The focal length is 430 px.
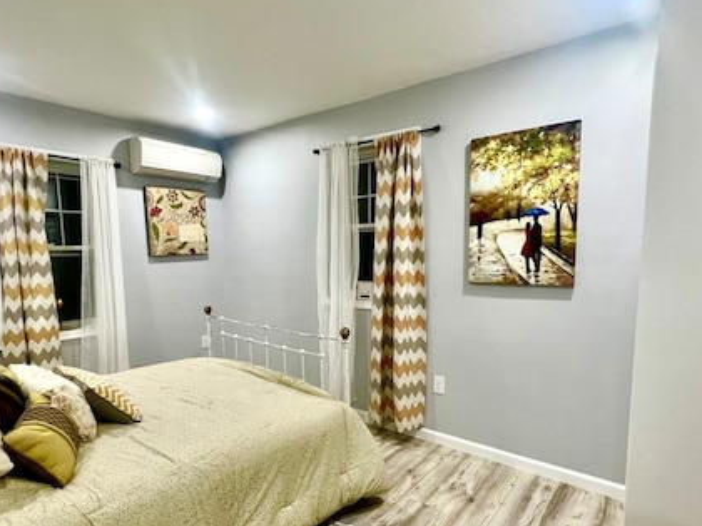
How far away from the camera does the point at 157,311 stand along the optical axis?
379cm

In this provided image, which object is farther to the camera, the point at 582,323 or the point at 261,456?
the point at 582,323

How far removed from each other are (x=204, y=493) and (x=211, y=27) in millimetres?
2150

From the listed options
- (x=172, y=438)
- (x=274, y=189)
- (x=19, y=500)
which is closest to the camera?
(x=19, y=500)

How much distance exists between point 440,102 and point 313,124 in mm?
1113

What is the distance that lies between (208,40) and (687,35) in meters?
2.07

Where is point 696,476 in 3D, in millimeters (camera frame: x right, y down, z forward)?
(1129, 710, 1420)

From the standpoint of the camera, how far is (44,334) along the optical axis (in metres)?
2.96

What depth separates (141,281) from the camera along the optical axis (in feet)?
12.1

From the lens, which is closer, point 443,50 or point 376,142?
point 443,50

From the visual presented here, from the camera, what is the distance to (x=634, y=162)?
2298 mm

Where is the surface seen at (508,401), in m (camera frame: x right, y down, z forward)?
(0.98, 0.88, 2.68)

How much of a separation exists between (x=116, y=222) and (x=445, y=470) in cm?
304

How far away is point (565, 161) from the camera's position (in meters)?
2.47

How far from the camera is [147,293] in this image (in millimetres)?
3727

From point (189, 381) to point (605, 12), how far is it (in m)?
2.83

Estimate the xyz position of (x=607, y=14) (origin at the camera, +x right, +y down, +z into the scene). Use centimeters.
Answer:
(120, -116, 224)

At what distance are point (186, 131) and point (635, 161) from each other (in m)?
3.47

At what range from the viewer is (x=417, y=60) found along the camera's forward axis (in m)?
2.67

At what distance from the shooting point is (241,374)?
2.53 meters

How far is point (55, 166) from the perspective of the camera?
3286mm

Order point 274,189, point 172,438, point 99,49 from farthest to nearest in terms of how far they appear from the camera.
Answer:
1. point 274,189
2. point 99,49
3. point 172,438
